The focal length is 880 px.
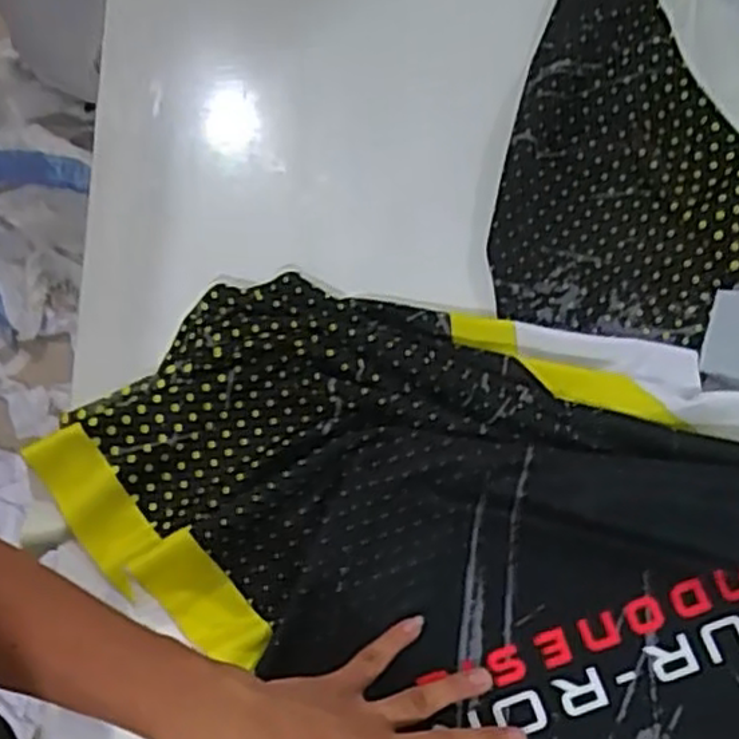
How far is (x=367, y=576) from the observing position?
1.795ft

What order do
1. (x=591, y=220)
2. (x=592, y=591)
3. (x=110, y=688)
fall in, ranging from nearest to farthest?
(x=110, y=688) < (x=592, y=591) < (x=591, y=220)

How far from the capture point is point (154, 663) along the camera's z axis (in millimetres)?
416

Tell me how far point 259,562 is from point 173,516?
6.4cm

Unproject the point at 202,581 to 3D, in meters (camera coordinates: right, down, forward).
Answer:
(-0.105, 0.134, 0.539)

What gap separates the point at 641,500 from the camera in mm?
549

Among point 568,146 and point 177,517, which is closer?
point 177,517

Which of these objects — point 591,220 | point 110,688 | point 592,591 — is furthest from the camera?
point 591,220

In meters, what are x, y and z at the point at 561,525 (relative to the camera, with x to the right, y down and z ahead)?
(0.121, 0.100, 0.555)

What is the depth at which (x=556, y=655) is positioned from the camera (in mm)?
530

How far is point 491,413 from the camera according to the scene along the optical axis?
1.857 feet

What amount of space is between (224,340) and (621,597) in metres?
0.30

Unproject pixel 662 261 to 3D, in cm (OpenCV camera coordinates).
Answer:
(20.3, -7.3, 62.7)

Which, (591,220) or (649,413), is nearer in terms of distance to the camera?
(649,413)

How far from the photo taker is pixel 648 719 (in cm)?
51.6

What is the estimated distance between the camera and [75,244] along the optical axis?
1.56 metres

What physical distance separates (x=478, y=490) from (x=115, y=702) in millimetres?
255

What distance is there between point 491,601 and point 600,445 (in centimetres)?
12.0

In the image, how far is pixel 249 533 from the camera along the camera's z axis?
0.55m

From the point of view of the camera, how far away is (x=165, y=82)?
4.010 ft

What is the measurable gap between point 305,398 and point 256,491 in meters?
0.08

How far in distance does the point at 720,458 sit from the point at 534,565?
131 mm

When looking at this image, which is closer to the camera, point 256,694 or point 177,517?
point 256,694
